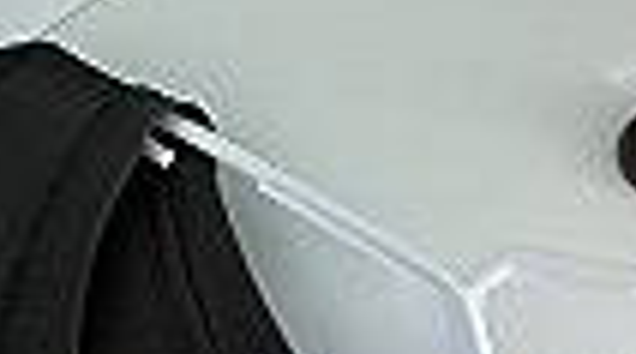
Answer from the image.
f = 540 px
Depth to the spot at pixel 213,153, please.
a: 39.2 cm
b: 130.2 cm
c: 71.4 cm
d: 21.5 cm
d
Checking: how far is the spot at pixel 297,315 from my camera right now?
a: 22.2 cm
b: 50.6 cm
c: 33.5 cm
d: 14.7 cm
a
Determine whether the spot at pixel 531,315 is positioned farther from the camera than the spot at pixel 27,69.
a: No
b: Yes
a
